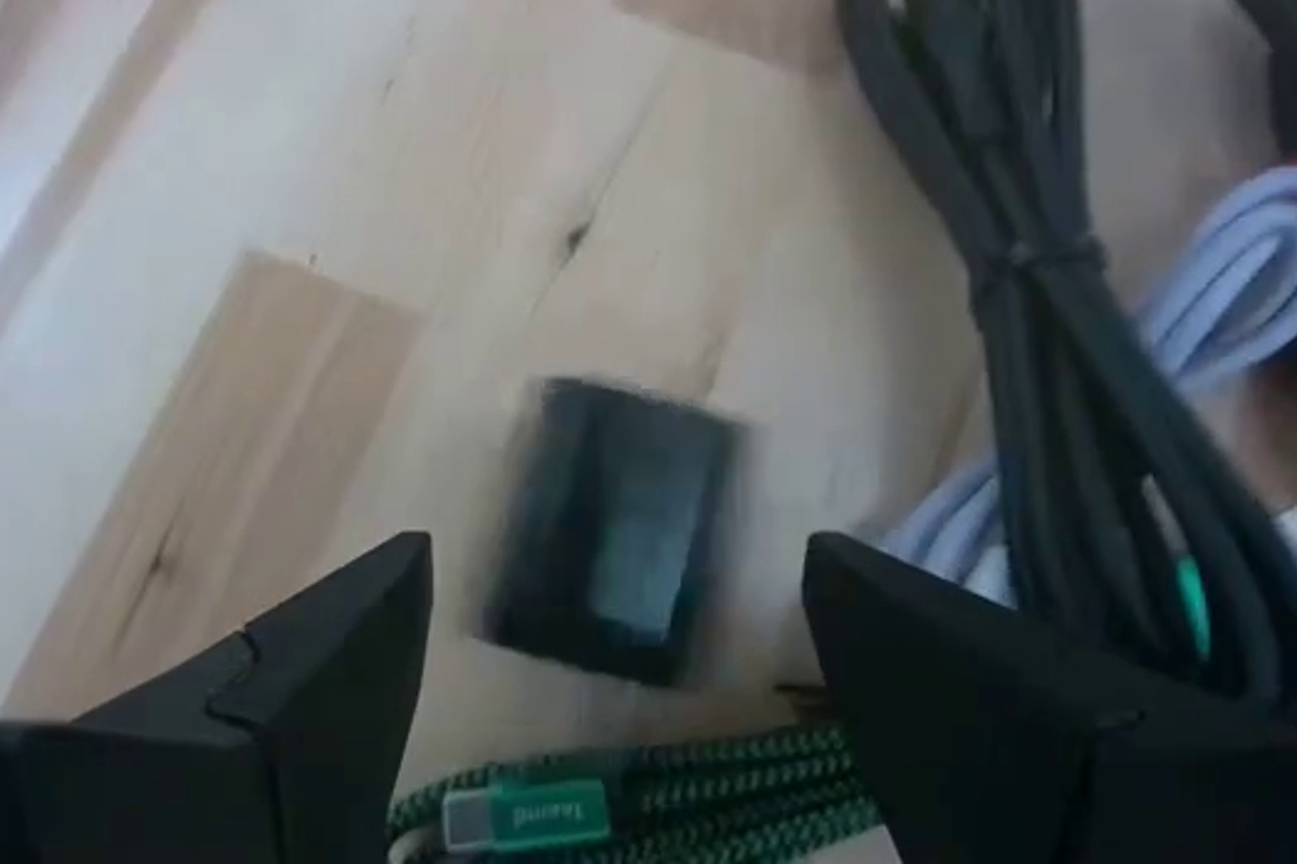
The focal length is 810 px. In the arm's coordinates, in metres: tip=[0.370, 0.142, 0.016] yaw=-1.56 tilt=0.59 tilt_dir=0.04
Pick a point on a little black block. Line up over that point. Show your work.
Little black block: at (605, 523)
Going straight down, the gripper lands at: (611, 572)
Offset right in the image ≈ -0.002 m
Offset up in the image ≈ 0.008 m
Image right, in the arm's axes = (cos(yaw), sin(yaw)) = (cos(-1.56), sin(-1.56)) = (0.011, -1.000)
Image up, in the arm's axes = (-sin(yaw), cos(yaw)) = (1.000, 0.011)
Move = offset right * image right + offset up * image up = -0.002 * (0.011, -1.000) + 0.008 * (1.000, 0.011) = (0.008, 0.002) m
New position = tip + move = (0.370, 0.142) + (0.008, 0.002) = (0.378, 0.144) m
Distance to move = sqrt(0.008^2 + 0.002^2) = 0.008 m
Already lined up (within 0.02 m)? 0.008 < 0.02, so yes
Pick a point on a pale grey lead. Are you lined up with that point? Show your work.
Pale grey lead: at (1236, 248)
Going straight down, the gripper lands at: (611, 572)
Offset right in the image ≈ 0.097 m
Offset up in the image ≈ 0.049 m
Image right, in the arm's axes = (cos(yaw), sin(yaw)) = (cos(-1.56), sin(-1.56)) = (0.011, -1.000)
Image up, in the arm's axes = (-sin(yaw), cos(yaw)) = (1.000, 0.011)
Move = offset right * image right + offset up * image up = 0.097 * (0.011, -1.000) + 0.049 * (1.000, 0.011) = (0.050, -0.096) m
New position = tip + move = (0.370, 0.142) + (0.050, -0.096) = (0.420, 0.046) m
Distance to move = sqrt(0.050^2 + (-0.096)^2) = 0.108 m
Lined up (within 0.02 m)? 0.108 >= 0.02, so no
